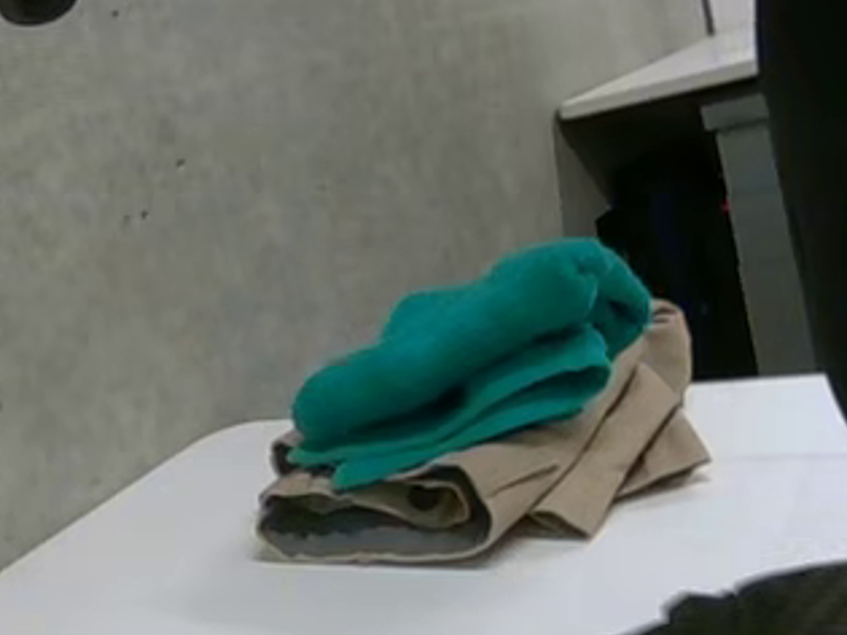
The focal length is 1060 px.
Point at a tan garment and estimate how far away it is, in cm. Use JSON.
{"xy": [557, 472], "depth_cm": 57.9}
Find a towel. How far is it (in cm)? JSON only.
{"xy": [493, 356], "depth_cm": 58.4}
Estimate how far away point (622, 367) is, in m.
0.628
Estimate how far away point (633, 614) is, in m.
0.478
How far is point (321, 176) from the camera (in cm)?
117.5
